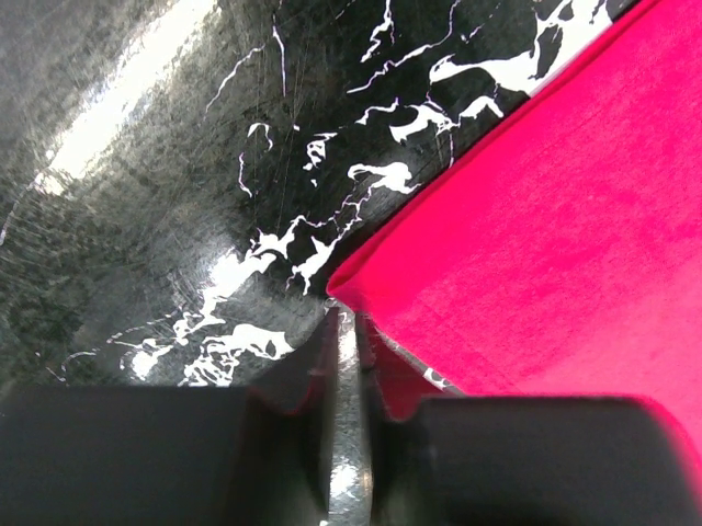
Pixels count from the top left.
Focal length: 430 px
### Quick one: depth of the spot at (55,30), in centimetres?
Maybe 10.7 cm.

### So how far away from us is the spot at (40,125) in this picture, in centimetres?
11.7 cm from the camera.

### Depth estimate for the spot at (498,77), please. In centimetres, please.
12.9 cm from the camera.

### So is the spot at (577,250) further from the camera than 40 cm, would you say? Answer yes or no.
no

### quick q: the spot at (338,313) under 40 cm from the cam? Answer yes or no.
yes

